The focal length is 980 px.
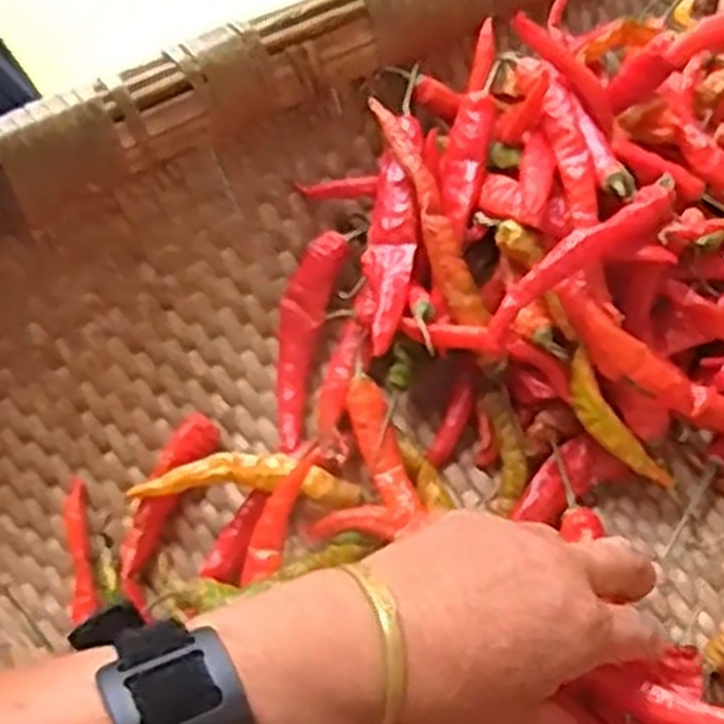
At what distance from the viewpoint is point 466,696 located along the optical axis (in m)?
0.294

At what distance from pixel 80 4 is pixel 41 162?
599 millimetres

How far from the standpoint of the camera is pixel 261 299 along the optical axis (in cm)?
46.7

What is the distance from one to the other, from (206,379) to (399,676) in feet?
0.692

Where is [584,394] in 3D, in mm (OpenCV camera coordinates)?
(92, 14, 402)

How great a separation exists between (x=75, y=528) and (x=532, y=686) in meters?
0.222

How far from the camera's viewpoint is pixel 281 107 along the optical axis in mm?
445

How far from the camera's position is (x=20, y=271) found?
42.1 centimetres

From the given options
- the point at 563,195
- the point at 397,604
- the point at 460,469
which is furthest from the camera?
the point at 460,469

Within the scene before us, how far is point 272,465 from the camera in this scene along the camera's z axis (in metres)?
0.424

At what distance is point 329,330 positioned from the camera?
1.517ft

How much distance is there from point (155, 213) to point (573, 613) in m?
0.251

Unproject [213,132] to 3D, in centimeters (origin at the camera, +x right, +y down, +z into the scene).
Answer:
(-6.4, -9.9, 43.6)

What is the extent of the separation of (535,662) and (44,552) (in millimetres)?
240

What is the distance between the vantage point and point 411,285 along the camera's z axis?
42.1 cm

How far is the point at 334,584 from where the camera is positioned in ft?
0.981

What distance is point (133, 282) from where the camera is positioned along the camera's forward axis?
44.2cm

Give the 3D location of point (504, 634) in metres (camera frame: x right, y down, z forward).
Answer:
(0.045, 0.086, 0.303)

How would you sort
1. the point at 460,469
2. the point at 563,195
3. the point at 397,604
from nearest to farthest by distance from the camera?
1. the point at 397,604
2. the point at 563,195
3. the point at 460,469

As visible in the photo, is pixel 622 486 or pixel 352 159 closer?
pixel 622 486

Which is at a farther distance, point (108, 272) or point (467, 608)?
point (108, 272)

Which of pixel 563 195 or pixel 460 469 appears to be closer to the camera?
pixel 563 195

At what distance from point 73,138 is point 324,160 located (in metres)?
0.114
